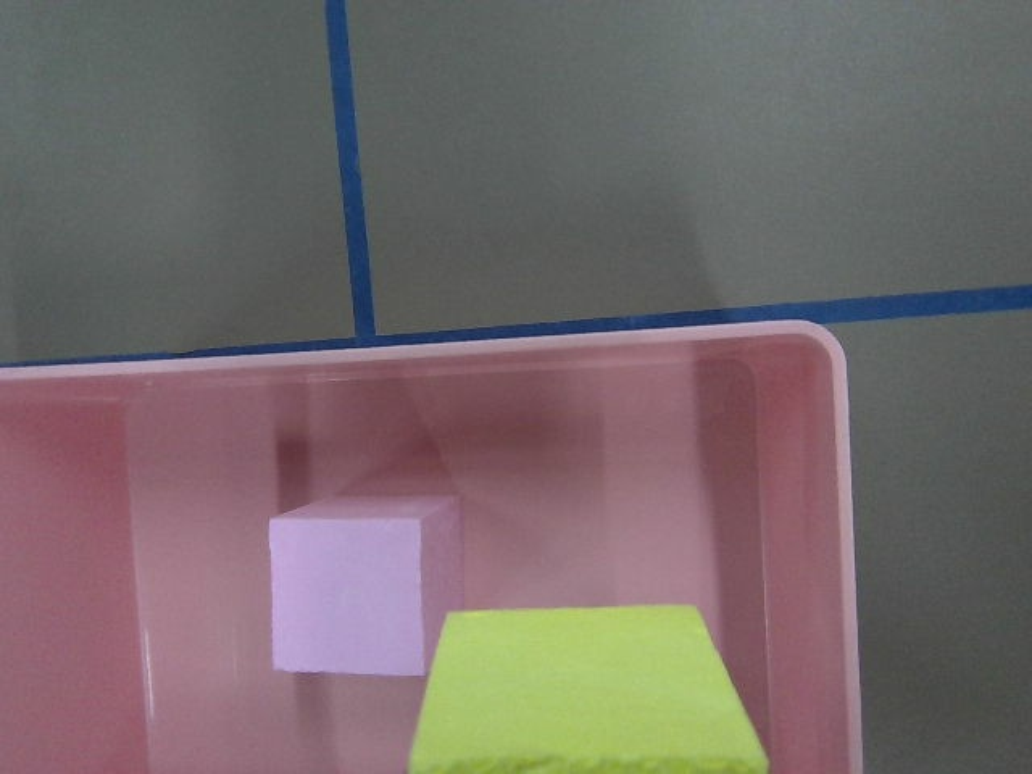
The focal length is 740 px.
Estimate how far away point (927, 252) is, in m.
0.31
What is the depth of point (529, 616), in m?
0.16
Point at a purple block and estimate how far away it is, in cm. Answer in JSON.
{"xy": [366, 568], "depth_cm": 28.7}
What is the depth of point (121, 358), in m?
0.37
